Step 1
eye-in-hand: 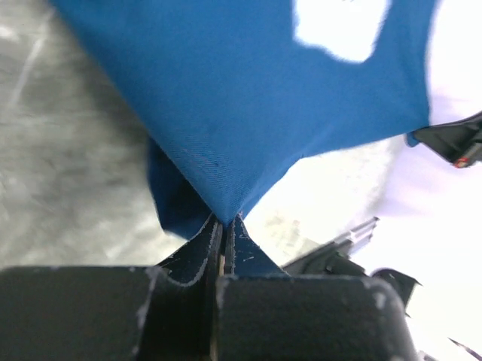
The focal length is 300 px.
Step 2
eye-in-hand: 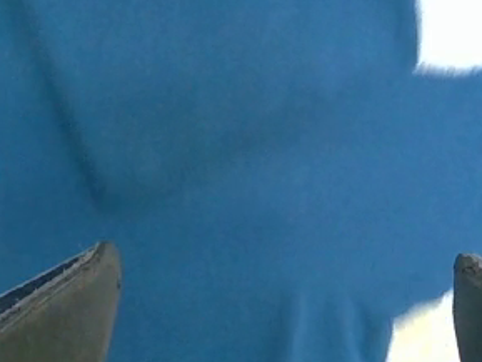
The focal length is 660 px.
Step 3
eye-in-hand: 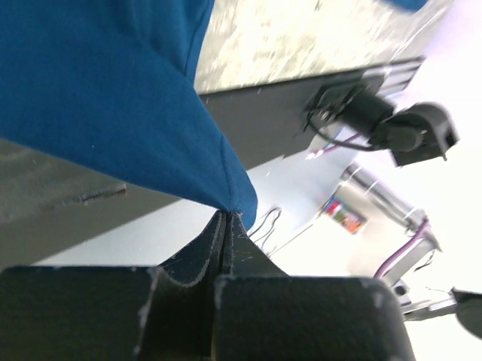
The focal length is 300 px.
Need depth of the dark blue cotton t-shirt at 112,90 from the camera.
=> Approximately 17.4 centimetres.
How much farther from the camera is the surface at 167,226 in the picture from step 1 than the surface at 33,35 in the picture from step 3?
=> 6.9 centimetres.
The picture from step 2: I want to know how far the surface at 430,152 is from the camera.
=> Approximately 31.6 centimetres.
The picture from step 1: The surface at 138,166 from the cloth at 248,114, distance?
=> Approximately 9.4 centimetres.
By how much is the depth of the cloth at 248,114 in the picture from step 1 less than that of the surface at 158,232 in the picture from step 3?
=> 9.8 centimetres.
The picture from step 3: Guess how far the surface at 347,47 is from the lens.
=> Approximately 35.7 centimetres.
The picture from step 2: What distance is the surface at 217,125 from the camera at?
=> Approximately 26.8 centimetres.
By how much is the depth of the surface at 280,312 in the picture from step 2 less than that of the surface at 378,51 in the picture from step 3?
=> 13.4 centimetres.
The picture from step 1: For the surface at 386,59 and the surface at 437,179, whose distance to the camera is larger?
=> The surface at 437,179.
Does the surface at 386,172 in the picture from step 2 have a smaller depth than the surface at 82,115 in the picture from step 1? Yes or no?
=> No.
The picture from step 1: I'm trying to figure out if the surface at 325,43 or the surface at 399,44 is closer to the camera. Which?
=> The surface at 325,43.
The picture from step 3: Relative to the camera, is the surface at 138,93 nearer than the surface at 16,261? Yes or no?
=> Yes.
